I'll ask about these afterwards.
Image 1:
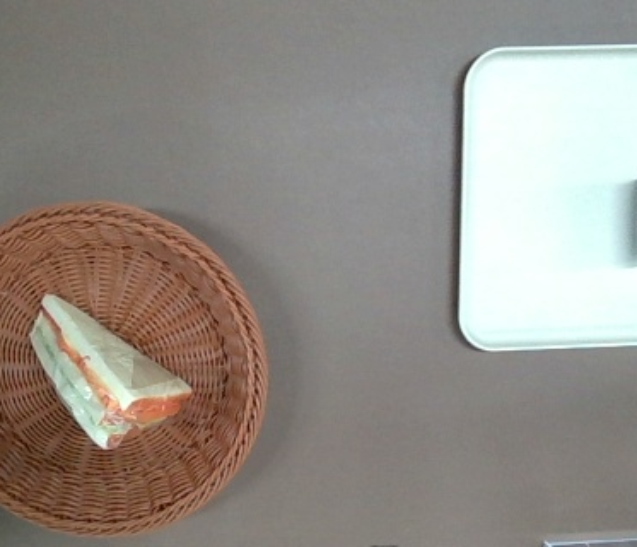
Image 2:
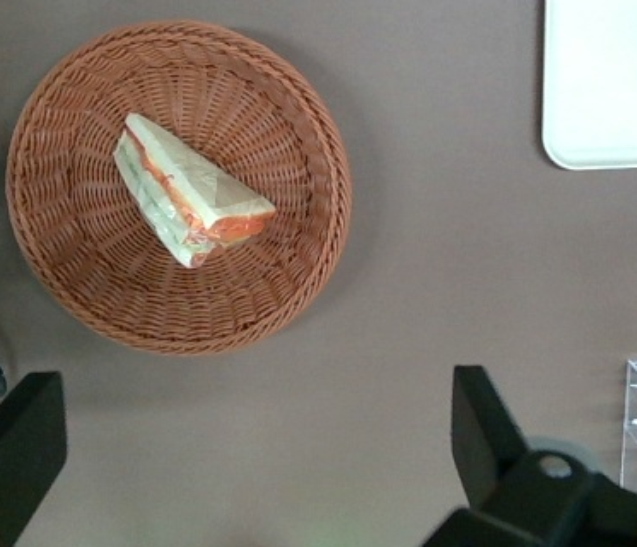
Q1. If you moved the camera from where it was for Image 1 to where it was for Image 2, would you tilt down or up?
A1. Down.

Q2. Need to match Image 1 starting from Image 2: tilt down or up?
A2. Up.

